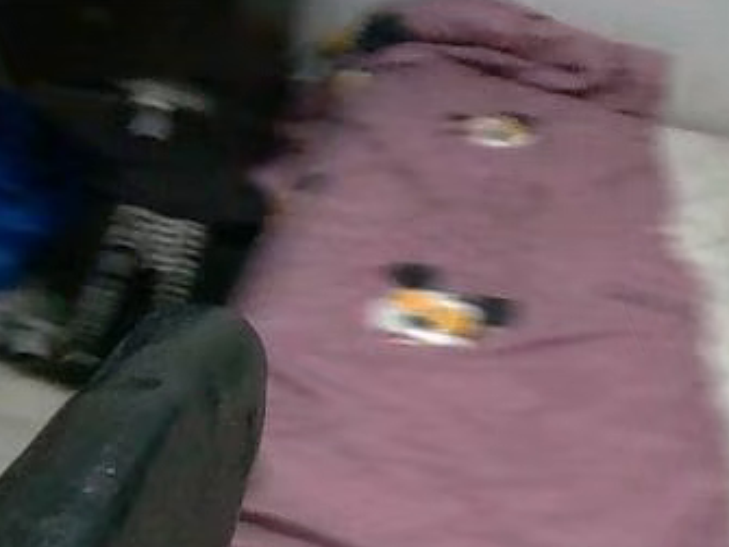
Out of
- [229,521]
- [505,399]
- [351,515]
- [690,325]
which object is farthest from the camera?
[690,325]

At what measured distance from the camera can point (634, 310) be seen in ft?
2.68

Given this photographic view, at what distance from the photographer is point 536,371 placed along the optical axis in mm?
717

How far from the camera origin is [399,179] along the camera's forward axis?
97.2 centimetres

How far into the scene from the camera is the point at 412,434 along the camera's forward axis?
620 millimetres

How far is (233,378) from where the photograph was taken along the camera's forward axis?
3.56 inches

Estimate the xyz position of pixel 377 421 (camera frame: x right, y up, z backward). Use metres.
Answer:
(0.010, -0.105, -0.626)

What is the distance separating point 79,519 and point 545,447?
23.38 inches

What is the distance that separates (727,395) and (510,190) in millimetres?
355

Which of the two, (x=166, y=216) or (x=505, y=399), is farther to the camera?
(x=166, y=216)

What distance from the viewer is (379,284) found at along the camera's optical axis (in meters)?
0.81

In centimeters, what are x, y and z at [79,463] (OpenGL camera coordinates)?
(-2.1, -1.4, -6.9)

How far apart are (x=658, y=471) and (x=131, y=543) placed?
602 mm

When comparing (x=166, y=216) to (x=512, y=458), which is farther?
(x=166, y=216)

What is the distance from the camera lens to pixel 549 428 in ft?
2.13

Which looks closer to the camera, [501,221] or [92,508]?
[92,508]

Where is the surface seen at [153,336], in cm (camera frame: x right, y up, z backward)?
(-2.0, -0.6, -9.1)

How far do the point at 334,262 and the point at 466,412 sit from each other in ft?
0.77

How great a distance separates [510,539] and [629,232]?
50.3 cm

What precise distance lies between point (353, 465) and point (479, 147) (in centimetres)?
59.9

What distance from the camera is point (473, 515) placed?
21.75 inches

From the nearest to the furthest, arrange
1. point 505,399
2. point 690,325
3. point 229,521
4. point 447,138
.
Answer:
point 229,521 → point 505,399 → point 690,325 → point 447,138

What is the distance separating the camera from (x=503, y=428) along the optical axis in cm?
64.4
